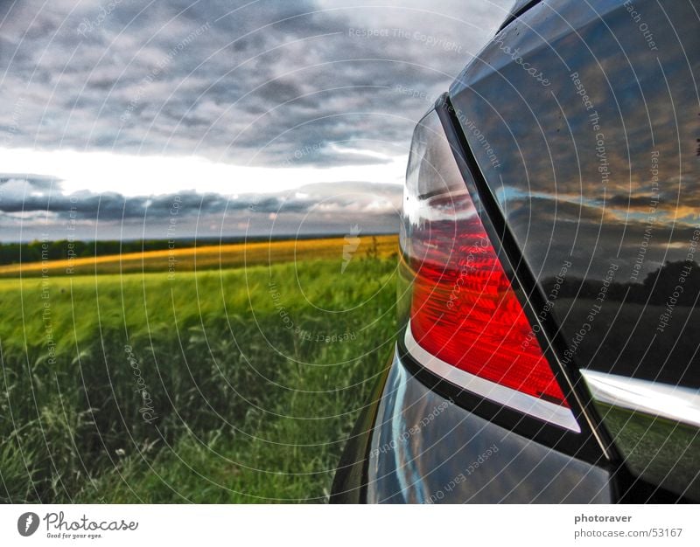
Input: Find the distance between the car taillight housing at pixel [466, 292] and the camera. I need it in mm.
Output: 937 millimeters from the camera.
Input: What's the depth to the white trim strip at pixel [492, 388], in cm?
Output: About 93.2 centimeters from the camera.
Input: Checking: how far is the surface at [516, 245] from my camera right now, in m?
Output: That's 0.893 meters.
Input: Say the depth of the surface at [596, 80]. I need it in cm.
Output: About 89.5 centimeters from the camera.
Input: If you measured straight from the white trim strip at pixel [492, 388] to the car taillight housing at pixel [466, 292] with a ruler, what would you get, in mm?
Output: Approximately 113 millimeters.
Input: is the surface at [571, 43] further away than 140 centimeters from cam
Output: nope
